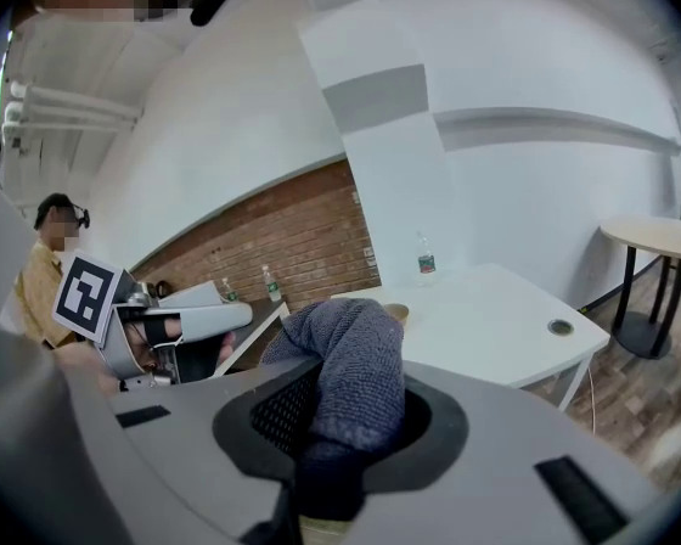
Question: camera to the cloth at (352,365) distance pls
In cm, please. Return JSON.
Answer: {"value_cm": 7.3}

Question: Out of the surface at (470,131) and the surface at (228,218), which one is the farther away? Return JSON.
Answer: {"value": "surface at (228,218)"}

Question: What is the depth value of the surface at (344,314) (cm)? Return JSON.
Answer: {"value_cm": 9.9}

Question: What distance is there between the surface at (443,237) and the cloth at (352,365) (cm)? Return JSON.
Answer: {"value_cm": 81.3}

Question: Which object, the surface at (443,365) or the surface at (506,310), has more distance to the camera? Return JSON.
Answer: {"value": "surface at (506,310)"}

